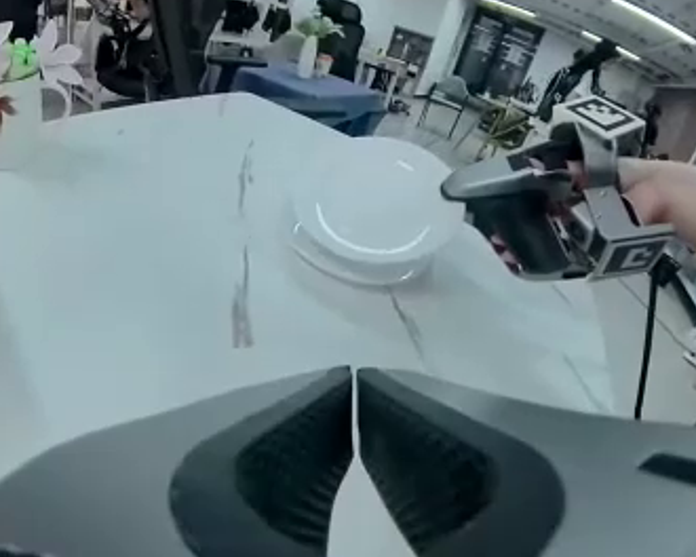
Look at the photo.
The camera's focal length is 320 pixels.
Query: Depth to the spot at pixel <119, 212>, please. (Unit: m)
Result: 0.242 m.
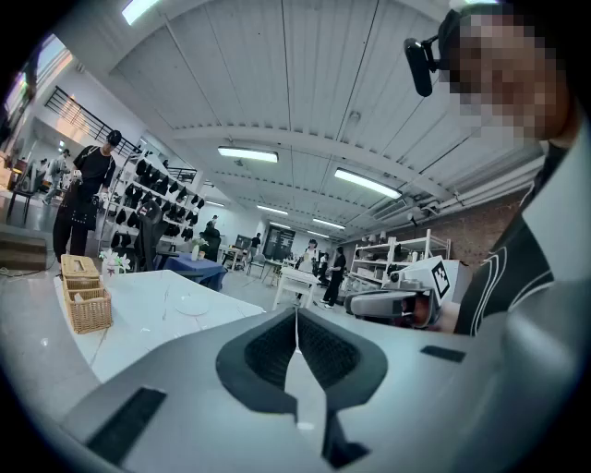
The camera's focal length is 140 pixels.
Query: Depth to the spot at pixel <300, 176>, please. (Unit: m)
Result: 3.288 m.
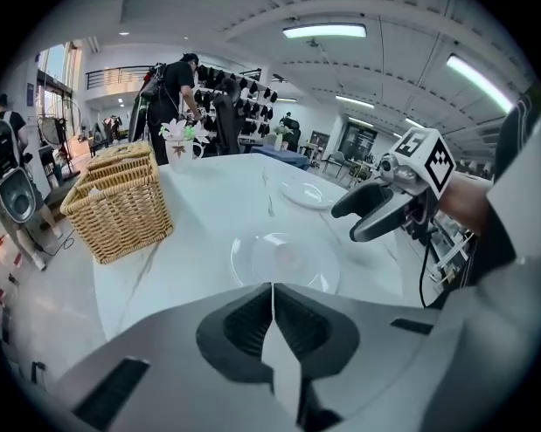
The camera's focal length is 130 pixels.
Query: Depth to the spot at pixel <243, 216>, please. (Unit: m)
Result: 0.237 m.
